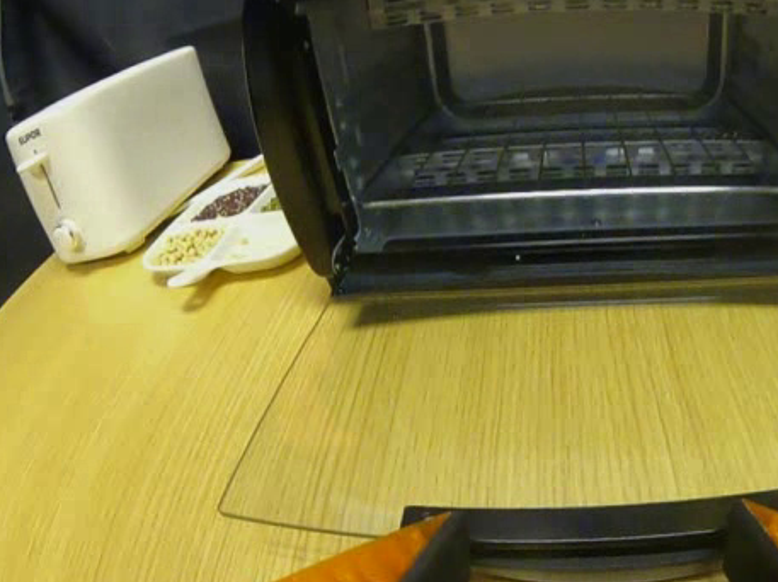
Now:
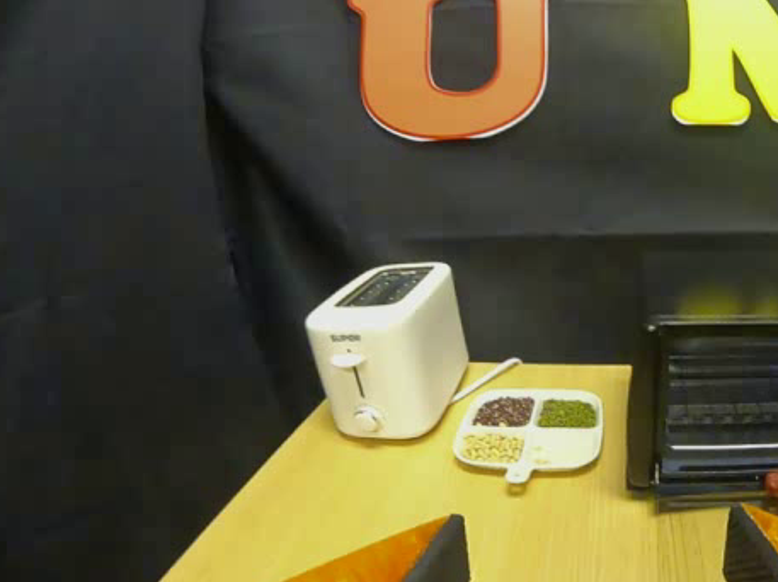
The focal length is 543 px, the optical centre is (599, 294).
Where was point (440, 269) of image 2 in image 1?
[172, 55]
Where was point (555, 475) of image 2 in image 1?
[250, 276]
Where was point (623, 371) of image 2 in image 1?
hidden
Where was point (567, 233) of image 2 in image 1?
out of view
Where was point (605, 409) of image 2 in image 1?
hidden
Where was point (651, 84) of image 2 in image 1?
out of view
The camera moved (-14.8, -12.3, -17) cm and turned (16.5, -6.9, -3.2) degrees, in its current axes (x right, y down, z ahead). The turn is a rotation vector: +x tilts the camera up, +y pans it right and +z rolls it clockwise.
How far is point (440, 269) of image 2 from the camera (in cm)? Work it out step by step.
Same point in image 1: (172, 55)
Lens distortion: too large to triangulate
Estimated depth ≈ 62.1 cm
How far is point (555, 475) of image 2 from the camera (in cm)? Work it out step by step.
Same point in image 1: (250, 276)
Lens distortion: too large to triangulate
Estimated depth ≈ 48.3 cm
